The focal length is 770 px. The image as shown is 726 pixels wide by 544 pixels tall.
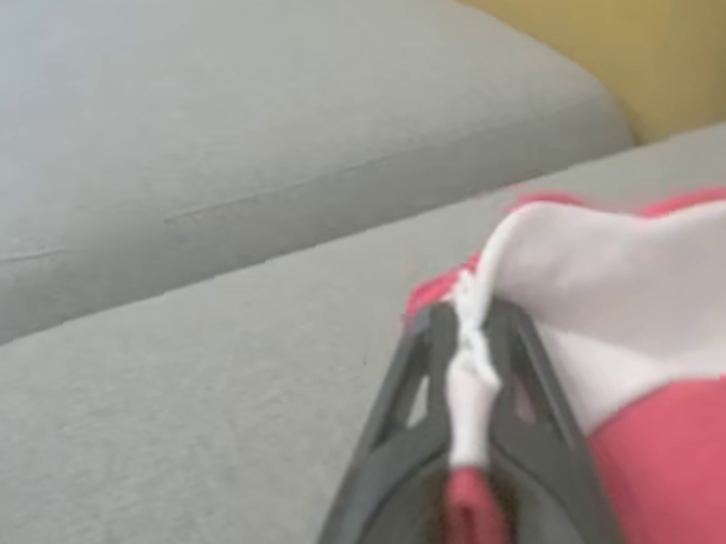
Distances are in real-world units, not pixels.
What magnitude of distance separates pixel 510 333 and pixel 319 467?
186 mm

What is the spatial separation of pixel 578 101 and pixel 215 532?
1.664ft

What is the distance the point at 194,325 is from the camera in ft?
1.195

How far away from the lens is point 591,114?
0.644 metres

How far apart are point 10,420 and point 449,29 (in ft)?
1.858

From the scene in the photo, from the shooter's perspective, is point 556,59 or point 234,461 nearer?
point 234,461

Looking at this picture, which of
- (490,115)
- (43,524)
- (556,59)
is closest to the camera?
(43,524)

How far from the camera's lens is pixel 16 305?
1.712 feet

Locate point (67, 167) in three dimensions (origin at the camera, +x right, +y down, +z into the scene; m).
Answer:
(-0.207, -0.074, 0.576)

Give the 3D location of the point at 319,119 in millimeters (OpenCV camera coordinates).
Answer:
(-31, -118, 600)

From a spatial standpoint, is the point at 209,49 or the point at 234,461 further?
the point at 209,49

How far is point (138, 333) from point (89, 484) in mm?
96

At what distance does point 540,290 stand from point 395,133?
497 mm

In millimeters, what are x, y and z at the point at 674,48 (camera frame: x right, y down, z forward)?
(269, -194, 634)

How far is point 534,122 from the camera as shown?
2.024 ft

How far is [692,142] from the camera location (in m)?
0.461

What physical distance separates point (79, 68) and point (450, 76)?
33.4 cm

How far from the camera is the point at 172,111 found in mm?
621

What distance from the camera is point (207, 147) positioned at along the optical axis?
1.904ft

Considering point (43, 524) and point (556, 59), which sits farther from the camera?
point (556, 59)

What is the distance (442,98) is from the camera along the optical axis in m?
0.620

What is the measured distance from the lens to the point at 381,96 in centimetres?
62.0

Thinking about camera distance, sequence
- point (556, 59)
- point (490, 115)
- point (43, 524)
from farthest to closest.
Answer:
point (556, 59)
point (490, 115)
point (43, 524)
